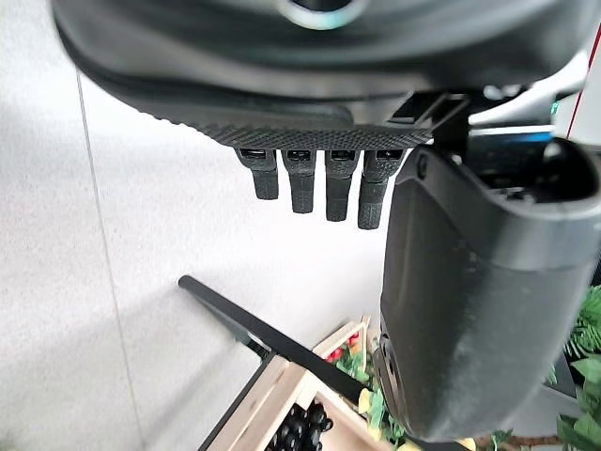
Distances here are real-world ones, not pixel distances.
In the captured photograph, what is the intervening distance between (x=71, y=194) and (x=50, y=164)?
4.7 centimetres

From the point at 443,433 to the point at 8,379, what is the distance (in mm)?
627

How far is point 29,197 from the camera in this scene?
39.2 centimetres

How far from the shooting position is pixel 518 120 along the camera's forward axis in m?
0.052

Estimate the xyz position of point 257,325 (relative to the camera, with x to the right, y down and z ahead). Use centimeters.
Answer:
(-10.1, 15.5, 49.2)

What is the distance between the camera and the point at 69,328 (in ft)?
1.534

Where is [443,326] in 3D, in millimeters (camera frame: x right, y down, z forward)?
(28, 20, 63)

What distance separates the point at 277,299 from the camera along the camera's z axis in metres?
0.881

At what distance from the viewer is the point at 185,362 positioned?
2.195 feet

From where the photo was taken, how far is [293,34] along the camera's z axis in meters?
0.043

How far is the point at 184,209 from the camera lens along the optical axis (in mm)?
574

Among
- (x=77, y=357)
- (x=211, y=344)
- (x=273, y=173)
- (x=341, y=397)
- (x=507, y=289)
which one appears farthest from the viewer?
(x=211, y=344)

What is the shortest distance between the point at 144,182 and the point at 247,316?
29.7 cm

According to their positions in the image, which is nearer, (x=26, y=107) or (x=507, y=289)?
(x=507, y=289)

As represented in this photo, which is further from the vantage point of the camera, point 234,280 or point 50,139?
point 234,280

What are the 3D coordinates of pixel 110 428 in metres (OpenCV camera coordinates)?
(-0.410, 0.384, 0.564)

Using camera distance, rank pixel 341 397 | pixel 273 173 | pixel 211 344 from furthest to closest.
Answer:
pixel 211 344
pixel 341 397
pixel 273 173

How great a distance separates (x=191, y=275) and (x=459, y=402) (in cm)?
63.8

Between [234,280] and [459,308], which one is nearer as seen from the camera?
[459,308]

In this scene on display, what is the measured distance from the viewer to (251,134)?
7.2 centimetres

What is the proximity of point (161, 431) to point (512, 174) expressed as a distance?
2.830 ft

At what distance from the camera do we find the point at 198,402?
2.393 ft

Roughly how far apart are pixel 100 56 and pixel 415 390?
99mm
